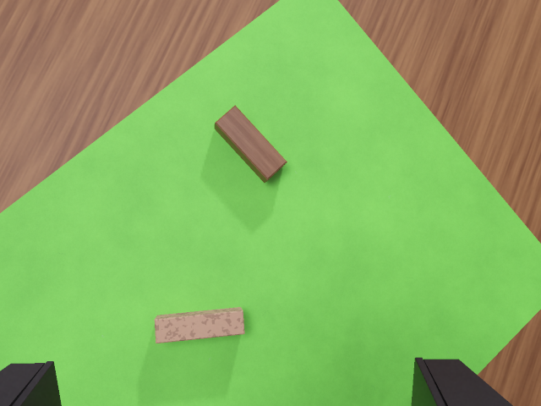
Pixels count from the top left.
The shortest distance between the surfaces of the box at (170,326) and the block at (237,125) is 0.098 metres.
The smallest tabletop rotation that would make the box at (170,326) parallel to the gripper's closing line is 4°.
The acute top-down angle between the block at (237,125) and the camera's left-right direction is 47°.
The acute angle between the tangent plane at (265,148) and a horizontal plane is 0°.
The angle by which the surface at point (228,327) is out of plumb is 90°.
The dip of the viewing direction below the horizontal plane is 80°.
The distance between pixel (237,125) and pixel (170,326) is 0.155 metres.
